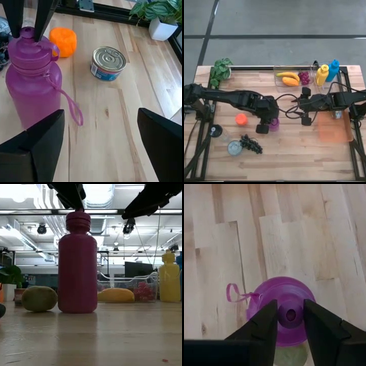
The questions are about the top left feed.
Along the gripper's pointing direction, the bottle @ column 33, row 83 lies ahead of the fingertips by 8.9cm.
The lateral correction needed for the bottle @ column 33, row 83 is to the left.
